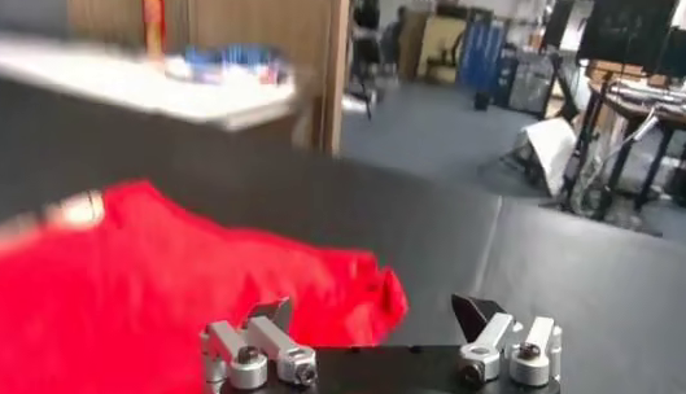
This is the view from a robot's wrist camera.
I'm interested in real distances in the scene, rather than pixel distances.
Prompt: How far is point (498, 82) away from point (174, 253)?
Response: 6516 mm

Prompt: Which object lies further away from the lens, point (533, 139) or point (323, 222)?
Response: point (533, 139)

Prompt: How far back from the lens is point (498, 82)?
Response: 6122 mm

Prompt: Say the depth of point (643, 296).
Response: 349 mm

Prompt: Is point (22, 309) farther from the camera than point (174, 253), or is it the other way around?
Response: point (174, 253)

